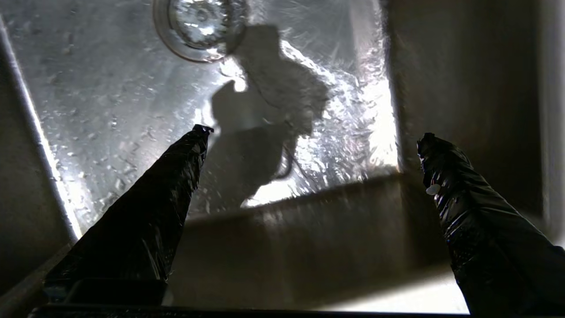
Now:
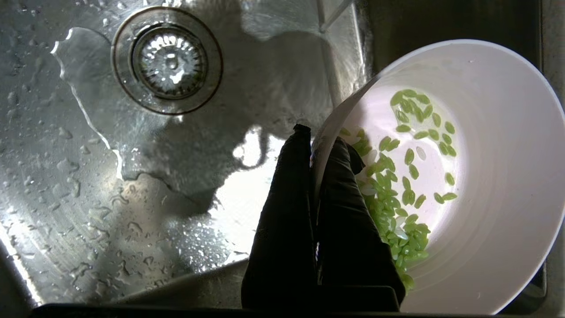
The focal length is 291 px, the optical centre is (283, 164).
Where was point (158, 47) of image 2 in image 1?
[191, 1]
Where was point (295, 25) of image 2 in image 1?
out of view
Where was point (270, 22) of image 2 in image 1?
out of view
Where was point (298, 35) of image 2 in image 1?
out of view
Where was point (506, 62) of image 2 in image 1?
out of view
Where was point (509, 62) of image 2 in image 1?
out of view
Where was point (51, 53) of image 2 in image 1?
out of view
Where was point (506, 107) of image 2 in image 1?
out of view
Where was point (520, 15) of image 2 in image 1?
out of view
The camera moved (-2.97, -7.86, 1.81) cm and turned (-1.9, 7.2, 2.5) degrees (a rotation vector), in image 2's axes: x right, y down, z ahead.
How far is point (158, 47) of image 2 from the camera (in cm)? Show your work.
Same point in image 1: (191, 1)
Lens distortion: small
Corrected for the turn = (191, 1) rotated by (1.9, -7.2, -2.5) degrees = (139, -16)
Disparity in y = -16 - 47 = -63 px
Pixels from centre = -16 - 164 = -180 px
Depth = (focal length × move down - pixels from centre × move ahead) / disparity = (291 × (-7.86) - (-180) × 1.81) / (-63) = (-2287.26 - (-325.8)) / (-63) = -1961.46 / (-63) = 31.1 cm
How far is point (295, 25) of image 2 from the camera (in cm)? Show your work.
Same point in image 1: out of view, so can't triangulate
Estimated depth ≈ 33.3 cm
